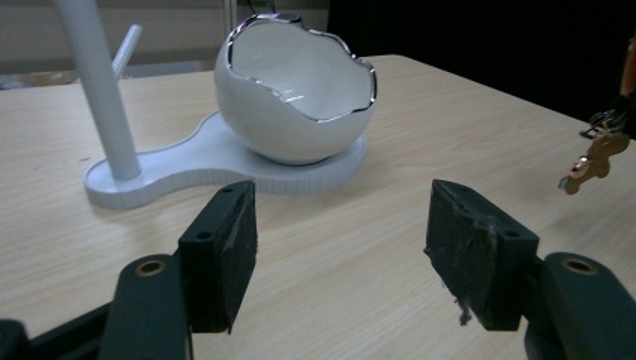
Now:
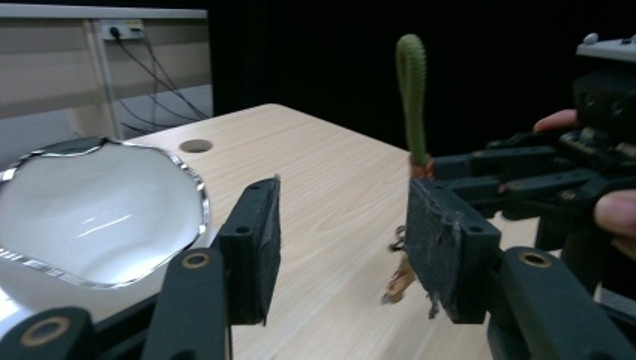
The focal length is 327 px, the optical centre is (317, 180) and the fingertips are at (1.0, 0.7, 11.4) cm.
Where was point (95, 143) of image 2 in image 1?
[294, 17]
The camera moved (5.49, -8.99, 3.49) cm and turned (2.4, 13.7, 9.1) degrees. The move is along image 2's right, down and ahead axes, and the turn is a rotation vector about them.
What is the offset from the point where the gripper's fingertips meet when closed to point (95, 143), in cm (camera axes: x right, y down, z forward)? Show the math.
In image 1: (294, 17)
Lens distortion: small
Without the rotation = (294, 17) rotated by (-2.4, -13.7, -9.1) degrees = (188, 37)
Shift in y = 37 - 143 = -106 px
Pixels from centre = 37 - 180 = -143 px
Depth = (focal length * move down - pixels from centre * move ahead) / shift = (327 * (-8.99) - (-143) * 3.49) / (-106) = (-2939.73 - (-499.07)) / (-106) = -2440.66 / (-106) = 23.0 cm
Right of the camera ≈ -15.8 cm
Down from the camera ≈ -2.6 cm
Offset = (right, down, depth) - fingertips = (-15.8, -2.6, 23.0) - (1.0, 0.7, 11.4) = (-16.8, -3.3, 11.6) cm
Would closing now pinch that exact spot? no
